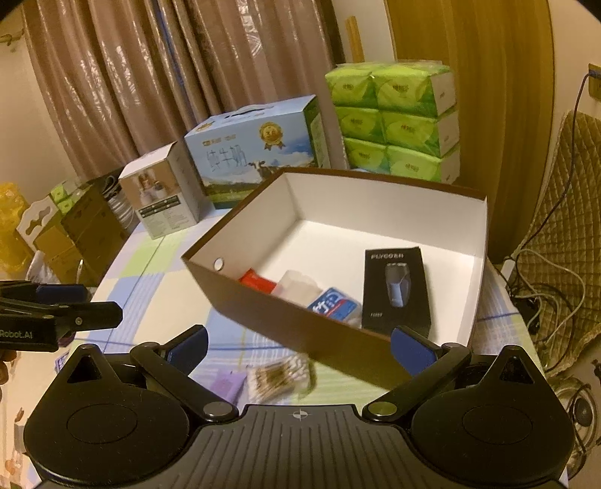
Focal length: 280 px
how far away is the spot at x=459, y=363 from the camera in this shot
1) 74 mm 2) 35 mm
1

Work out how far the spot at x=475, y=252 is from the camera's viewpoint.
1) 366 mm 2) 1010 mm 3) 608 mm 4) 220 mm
1

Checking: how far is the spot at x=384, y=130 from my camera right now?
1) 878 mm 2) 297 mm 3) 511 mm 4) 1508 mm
3

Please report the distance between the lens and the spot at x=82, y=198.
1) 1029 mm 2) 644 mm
1

